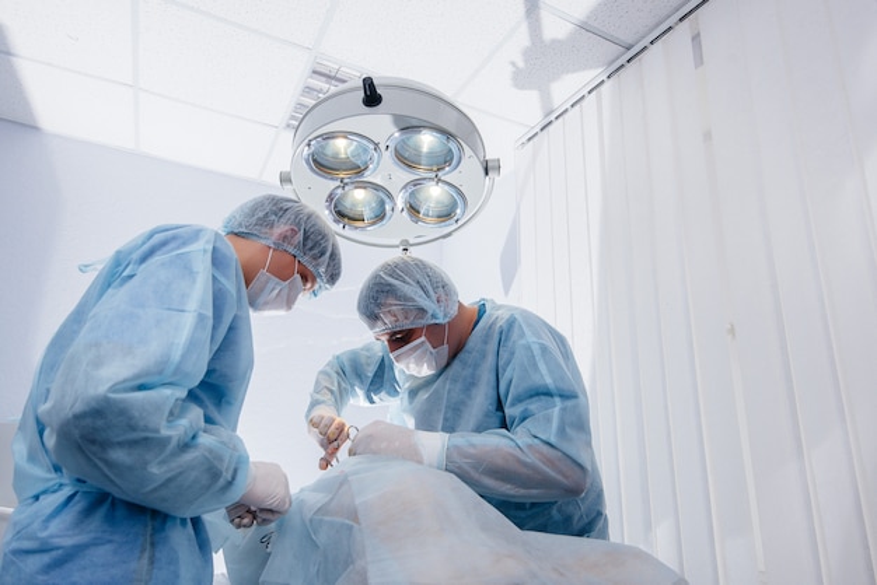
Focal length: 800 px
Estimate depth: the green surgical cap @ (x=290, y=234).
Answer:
~1.73 meters.
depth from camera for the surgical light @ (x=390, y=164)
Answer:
~1.77 meters.
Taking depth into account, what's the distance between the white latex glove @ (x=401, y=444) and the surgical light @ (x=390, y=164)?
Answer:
~0.61 meters.
